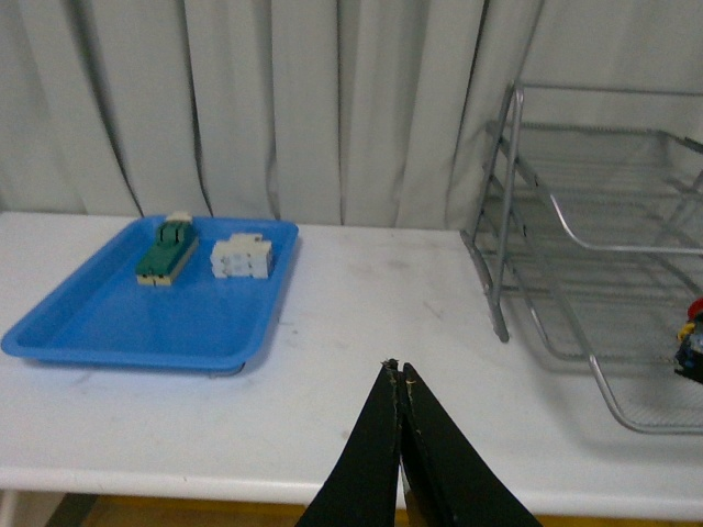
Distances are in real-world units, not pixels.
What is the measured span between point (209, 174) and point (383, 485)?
0.707 meters

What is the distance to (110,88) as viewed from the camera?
2.075ft

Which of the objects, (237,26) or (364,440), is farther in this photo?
(237,26)

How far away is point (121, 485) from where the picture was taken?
13.81 inches

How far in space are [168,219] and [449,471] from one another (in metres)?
0.705

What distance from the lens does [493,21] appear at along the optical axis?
1.822ft

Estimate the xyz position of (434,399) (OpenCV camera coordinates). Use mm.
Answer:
(16, 25, 86)

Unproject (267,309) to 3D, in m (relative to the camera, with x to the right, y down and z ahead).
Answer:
(-0.097, 0.045, 0.508)

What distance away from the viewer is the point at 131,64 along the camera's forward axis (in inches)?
24.02

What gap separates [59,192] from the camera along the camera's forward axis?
2.442ft

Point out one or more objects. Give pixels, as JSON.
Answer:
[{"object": "rack", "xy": [549, 210]}]

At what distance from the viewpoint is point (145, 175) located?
71.1cm

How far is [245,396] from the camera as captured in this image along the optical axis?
1.406ft

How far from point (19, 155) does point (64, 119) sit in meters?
0.134

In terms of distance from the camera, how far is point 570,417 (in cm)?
41.7

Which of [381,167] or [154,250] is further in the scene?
[381,167]

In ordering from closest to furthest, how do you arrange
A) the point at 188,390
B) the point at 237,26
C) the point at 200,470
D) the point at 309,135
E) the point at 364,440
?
the point at 364,440 → the point at 200,470 → the point at 188,390 → the point at 237,26 → the point at 309,135

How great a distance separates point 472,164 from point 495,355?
1.033ft
